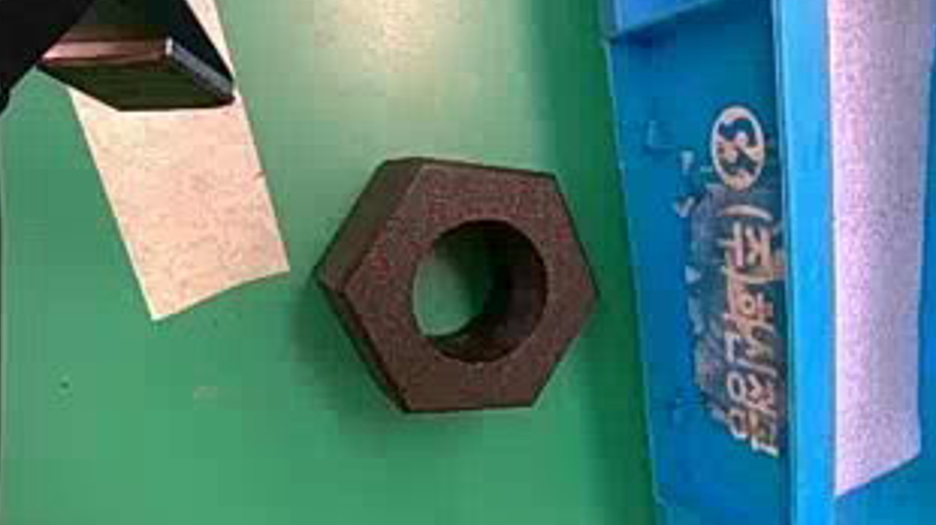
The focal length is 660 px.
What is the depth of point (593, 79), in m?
0.281
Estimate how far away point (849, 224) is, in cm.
35.9
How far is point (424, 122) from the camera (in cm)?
25.3
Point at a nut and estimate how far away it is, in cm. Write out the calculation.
Position in the image: (484, 366)
Opposite edges: (321, 286), (593, 286)
Apparent span = 593 - 321 = 272 px
Real span ≈ 9.7 cm
Depth = focal length × real span / apparent span = 660 × 9.7 / 272 = 23.5 cm
